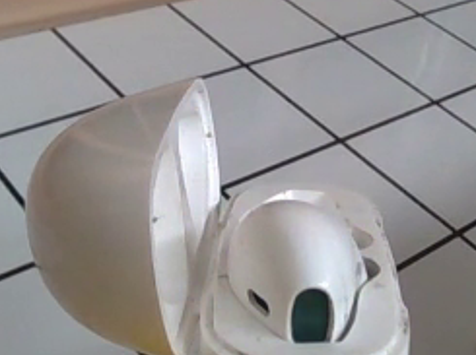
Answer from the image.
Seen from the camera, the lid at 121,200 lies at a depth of 67 mm.
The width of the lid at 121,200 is 19 mm.
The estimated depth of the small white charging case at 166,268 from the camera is 68 mm.
